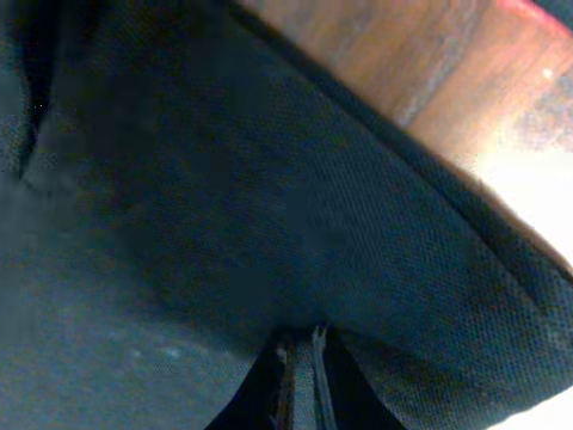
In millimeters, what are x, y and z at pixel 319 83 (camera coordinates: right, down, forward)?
(6, -26, 75)

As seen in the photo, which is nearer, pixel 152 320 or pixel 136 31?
pixel 136 31

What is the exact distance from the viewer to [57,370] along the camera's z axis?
126 millimetres

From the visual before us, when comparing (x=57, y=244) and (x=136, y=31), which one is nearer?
(x=136, y=31)

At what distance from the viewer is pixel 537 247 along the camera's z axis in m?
0.08

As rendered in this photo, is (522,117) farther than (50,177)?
No

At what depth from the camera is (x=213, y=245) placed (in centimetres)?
9.7

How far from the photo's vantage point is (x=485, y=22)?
0.209ft

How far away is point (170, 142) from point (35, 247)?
0.182ft

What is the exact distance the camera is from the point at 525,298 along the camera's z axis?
0.08 m

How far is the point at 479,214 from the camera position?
0.252ft

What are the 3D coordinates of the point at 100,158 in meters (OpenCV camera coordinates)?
(-0.044, -0.014, 0.094)

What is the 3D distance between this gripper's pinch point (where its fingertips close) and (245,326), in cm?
1.7

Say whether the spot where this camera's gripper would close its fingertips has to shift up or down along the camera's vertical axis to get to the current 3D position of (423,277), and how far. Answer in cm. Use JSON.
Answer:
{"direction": "up", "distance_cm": 2.1}

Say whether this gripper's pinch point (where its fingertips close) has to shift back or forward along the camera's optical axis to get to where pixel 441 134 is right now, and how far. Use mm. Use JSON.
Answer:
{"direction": "back", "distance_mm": 22}

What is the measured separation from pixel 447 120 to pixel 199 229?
6.1 centimetres

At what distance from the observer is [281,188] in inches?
3.42

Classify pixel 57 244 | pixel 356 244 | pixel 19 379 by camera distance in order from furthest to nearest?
pixel 19 379, pixel 57 244, pixel 356 244

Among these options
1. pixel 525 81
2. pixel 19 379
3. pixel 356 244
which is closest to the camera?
pixel 525 81

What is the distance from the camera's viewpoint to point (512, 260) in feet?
0.26

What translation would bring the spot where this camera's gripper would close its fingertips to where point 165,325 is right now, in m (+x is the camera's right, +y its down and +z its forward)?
(-0.037, -0.004, 0.013)

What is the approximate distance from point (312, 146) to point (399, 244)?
0.03m

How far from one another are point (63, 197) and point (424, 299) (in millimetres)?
92

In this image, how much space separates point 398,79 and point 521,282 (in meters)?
0.05

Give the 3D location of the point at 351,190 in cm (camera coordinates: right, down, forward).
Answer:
(1.4, -0.5, 8.2)

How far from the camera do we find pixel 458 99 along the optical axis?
0.227 feet

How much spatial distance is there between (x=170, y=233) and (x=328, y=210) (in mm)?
41
